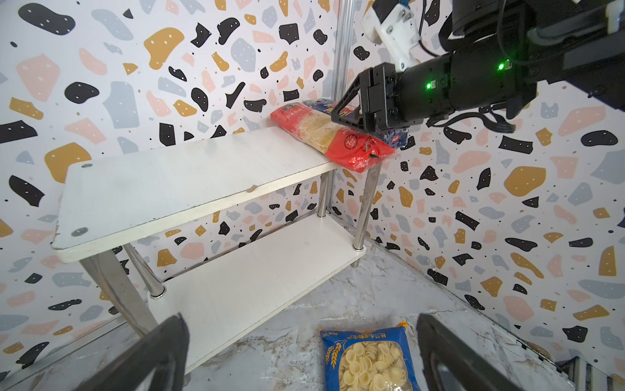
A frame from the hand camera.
is the camera less than 39 in away from pixel 550,254 yep
Any idea how far pixel 142,71 is from pixel 323,77? I need it in inches. 17
What's the extra depth of pixel 207,348 beyond pixel 375,13? I need it in inches. 6
need distance pixel 207,348 to pixel 550,254
I need it in inches. 28
Distance from camera: which is greater, pixel 224,267 or pixel 142,71? pixel 224,267
Looking at this photo, what's the depth of pixel 165,238? I need it in inches. 20
Along the viewing direction, how far away is pixel 323,77? I need it in inches. 25
